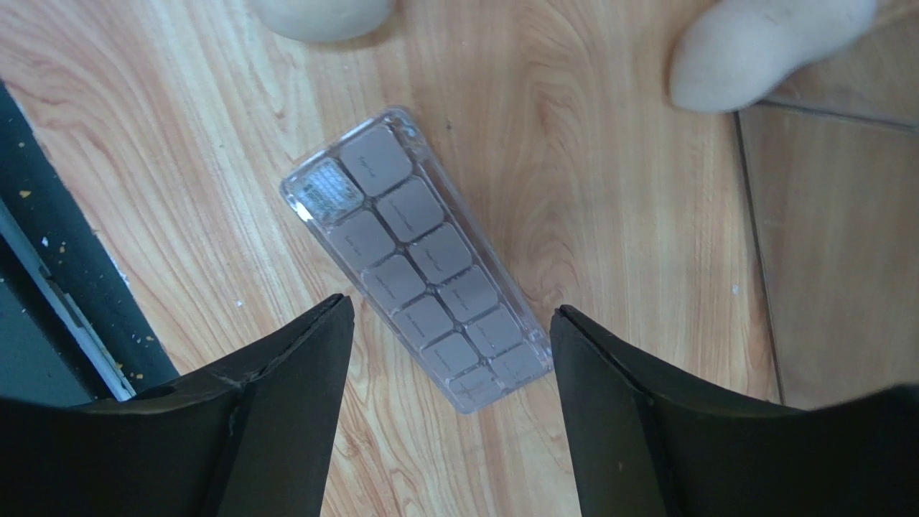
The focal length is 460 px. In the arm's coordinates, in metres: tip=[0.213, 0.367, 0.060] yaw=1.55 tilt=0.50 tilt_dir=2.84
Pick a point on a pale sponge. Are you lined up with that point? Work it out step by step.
Pale sponge: at (754, 38)
Where the gripper would land: (440, 270)
Gap right in the picture ≈ 0.095 m
Gap up in the picture ≈ 0.080 m
Picture right, in the arm's axes = (cos(yaw), sin(yaw)) = (cos(1.55), sin(1.55)) = (0.021, 1.000)
Picture up, in the arm's axes = (-sin(yaw), cos(yaw)) = (-1.000, 0.021)
Move = gap right * picture right + gap up * picture up = 0.095 * (0.021, 1.000) + 0.080 * (-1.000, 0.021) = (-0.078, 0.097) m
New position = tip + move = (0.213, 0.367) + (-0.078, 0.097) = (0.135, 0.464) m
Distance to move = sqrt((-0.078)^2 + 0.097^2) = 0.124 m
Lined up (within 0.02 m)? 0.124 >= 0.02, so no
